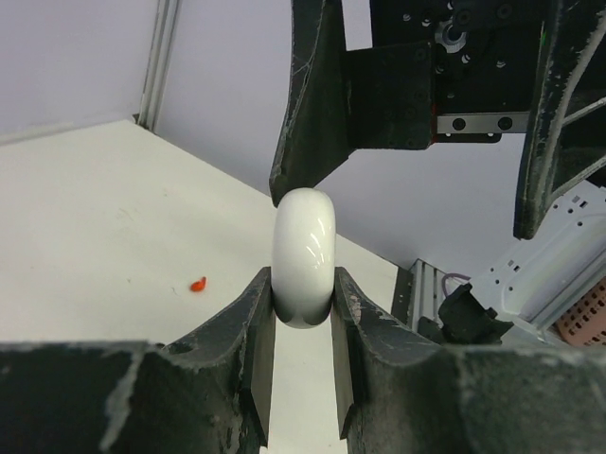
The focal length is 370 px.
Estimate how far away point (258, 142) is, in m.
0.849
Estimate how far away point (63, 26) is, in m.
0.599
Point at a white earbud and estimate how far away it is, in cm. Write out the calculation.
Pixel: (304, 231)
Opposite edges: (300, 327), (306, 189)
Size in pixels = √((306 - 300)² + (327 - 189)²) = 138 px
True size ≈ 4.4 cm
Depth = focal length × true size / size in pixels = 370 × 4.4 / 138 = 11.8 cm
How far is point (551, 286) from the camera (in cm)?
77.4
